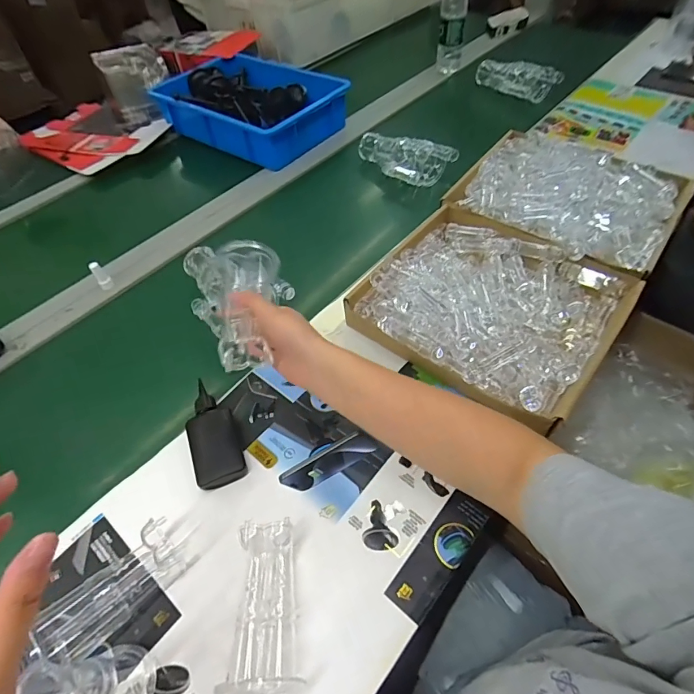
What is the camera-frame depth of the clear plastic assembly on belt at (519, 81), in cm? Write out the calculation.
Edges: (479, 64), (552, 88)
Real size across the line of sight ≈ 19.5 cm
Size in pixels = √((552 - 479)² + (88 - 64)²) = 77 px
Focal length ≈ 420 px
Depth = focal length × real size / size in pixels = 420 × 19.5 / 77 = 106.4 cm
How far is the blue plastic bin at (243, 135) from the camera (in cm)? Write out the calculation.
Edges: (155, 87), (338, 131)
Real size across the line of sight ≈ 44.5 cm
Size in pixels = √((338 - 155)² + (131 - 87)²) = 188 px
Depth = focal length × real size / size in pixels = 420 × 44.5 / 188 = 99.4 cm
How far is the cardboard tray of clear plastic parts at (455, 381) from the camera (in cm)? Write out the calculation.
Edges: (390, 253), (595, 373)
Real size across the line of sight ≈ 32.6 cm
Size in pixels = √((595 - 390)² + (373 - 253)²) = 238 px
Depth = focal length × real size / size in pixels = 420 × 32.6 / 238 = 57.5 cm
